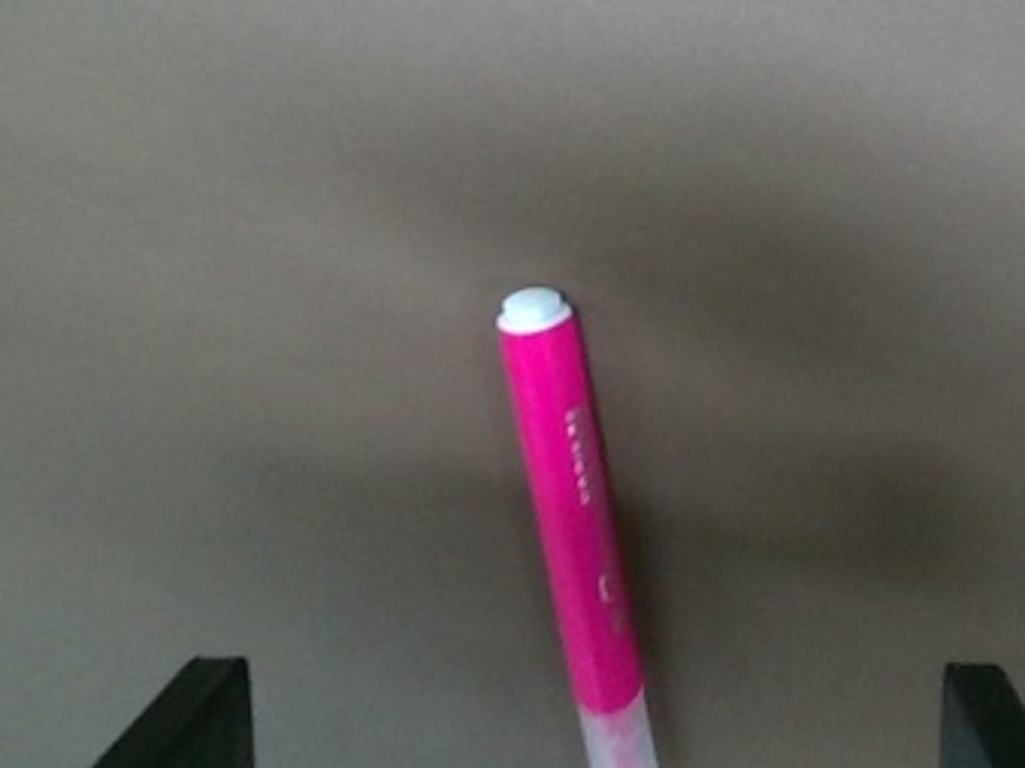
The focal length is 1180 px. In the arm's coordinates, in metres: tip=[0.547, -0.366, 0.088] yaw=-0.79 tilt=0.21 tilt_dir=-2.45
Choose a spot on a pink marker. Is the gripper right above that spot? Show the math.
Pink marker: pixel (539, 340)
Where the gripper would land: (634, 409)
Gap right in the image: about -0.018 m
Gap up in the image: about 0.020 m
Image right, in the arm's axes = (cos(yaw), sin(yaw)) = (cos(-0.79), sin(-0.79)) = (0.704, -0.710)
Image up, in the arm's axes = (-sin(yaw), cos(yaw)) = (0.710, 0.704)
Move = gap right * image right + gap up * image up = -0.018 * (0.704, -0.710) + 0.020 * (0.710, 0.704) = (0.002, 0.027) m
Goal = tip + move = (0.547, -0.366) + (0.002, 0.027) = (0.549, -0.339) m
Distance to move = sqrt(0.002^2 + 0.027^2) = 0.027 m
Lined up (within 0.02 m)? 0.027 >= 0.02, so no
